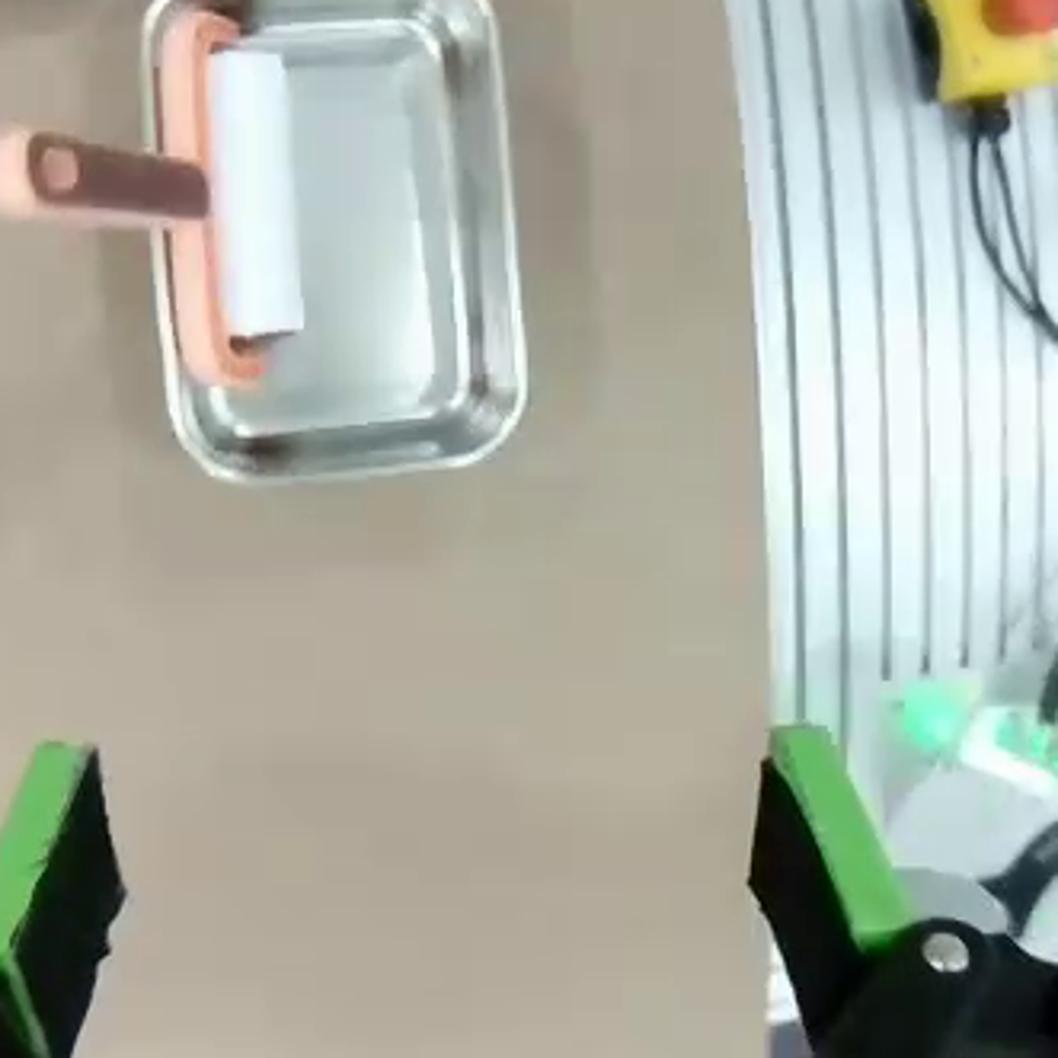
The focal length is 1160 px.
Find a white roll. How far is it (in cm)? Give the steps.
Pixel: (244, 87)
Edges: (243, 48), (263, 338)
Size in the image = sqrt((263 - 243)**2 + (338 - 48)**2) = 291 px
True size ~ 10.4 cm
Distance from the camera = focal length * true size / size in the image = 1160 * 10.4 / 291 = 41.5 cm
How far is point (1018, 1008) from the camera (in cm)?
8.9
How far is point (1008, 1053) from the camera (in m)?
0.085
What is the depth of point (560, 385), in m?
0.470
